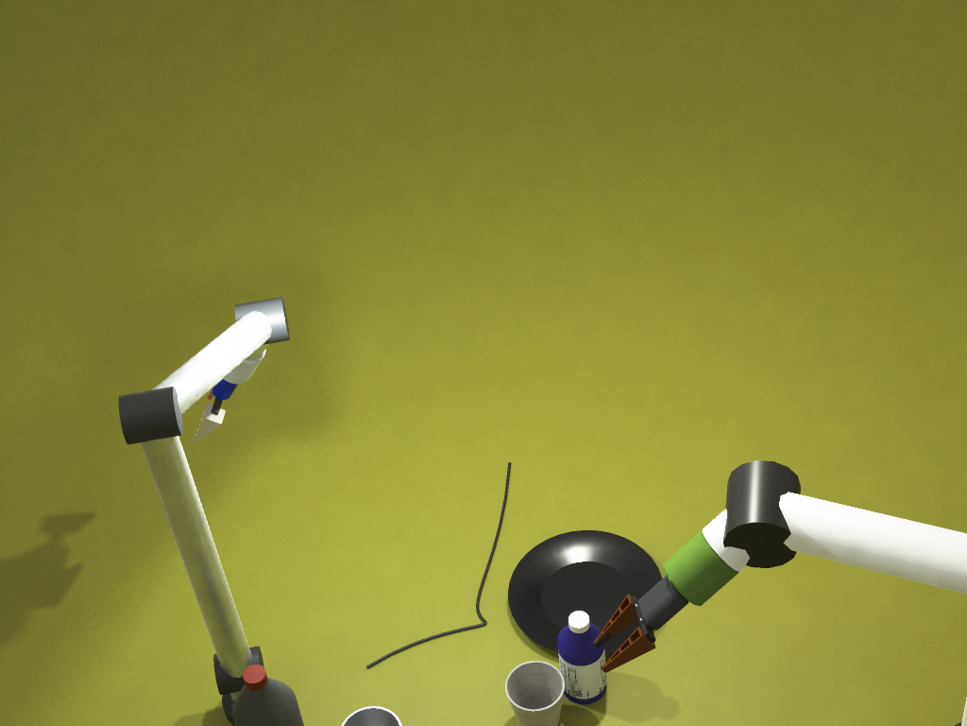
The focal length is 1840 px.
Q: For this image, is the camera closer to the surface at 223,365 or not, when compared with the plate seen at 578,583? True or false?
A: True
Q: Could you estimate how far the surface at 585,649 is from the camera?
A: 2.61 metres
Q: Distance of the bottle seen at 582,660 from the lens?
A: 2.61 metres
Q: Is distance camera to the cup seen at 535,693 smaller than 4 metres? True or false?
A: True
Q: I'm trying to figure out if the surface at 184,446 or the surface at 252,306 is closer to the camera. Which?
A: The surface at 252,306
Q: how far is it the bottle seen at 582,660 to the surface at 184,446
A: 0.87 metres
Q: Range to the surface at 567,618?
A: 2.80 metres
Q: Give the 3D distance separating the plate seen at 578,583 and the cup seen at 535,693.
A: 0.22 metres
